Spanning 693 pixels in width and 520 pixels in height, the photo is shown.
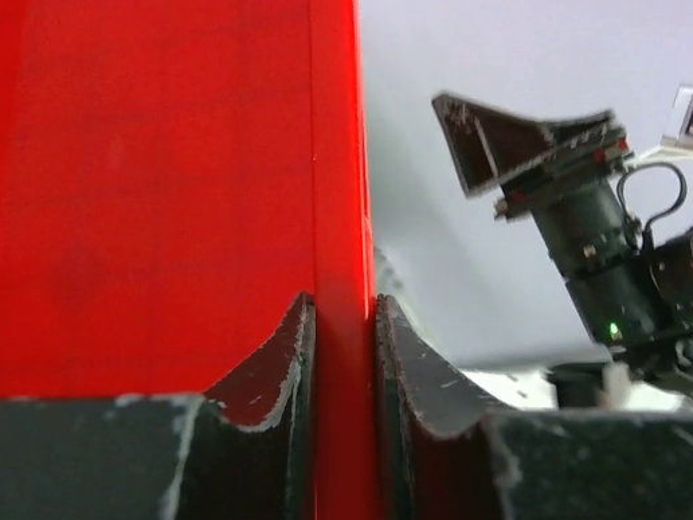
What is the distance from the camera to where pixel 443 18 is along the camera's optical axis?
2.186 feet

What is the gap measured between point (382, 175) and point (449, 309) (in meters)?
0.28

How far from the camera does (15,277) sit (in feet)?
0.65

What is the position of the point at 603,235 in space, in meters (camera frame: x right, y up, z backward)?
(0.173, 0.016, -0.350)

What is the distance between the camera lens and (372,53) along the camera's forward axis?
2.410 feet

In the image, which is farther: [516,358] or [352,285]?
[516,358]

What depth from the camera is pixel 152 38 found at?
21.7 cm

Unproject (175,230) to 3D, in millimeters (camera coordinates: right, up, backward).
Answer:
(-66, 11, -201)

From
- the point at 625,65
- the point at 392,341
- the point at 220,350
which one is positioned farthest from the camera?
the point at 625,65

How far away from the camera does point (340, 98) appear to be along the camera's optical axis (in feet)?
0.47

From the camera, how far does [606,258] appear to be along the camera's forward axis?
1.147 ft

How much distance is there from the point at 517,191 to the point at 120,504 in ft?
1.20

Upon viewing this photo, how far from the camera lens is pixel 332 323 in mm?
124

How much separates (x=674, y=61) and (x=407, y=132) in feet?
1.14

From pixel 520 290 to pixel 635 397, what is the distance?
39.1 cm

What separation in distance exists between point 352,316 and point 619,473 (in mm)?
92

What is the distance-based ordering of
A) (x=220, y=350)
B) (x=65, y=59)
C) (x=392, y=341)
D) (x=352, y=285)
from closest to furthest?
(x=392, y=341)
(x=352, y=285)
(x=220, y=350)
(x=65, y=59)

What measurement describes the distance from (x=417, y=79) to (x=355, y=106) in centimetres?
63.4

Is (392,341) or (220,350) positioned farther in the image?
(220,350)

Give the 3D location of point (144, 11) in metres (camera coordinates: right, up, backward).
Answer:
(-0.087, 0.107, -0.220)

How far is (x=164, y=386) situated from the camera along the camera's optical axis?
7.33 inches

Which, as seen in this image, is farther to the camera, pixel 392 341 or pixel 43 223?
pixel 43 223

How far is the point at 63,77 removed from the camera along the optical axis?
215 mm
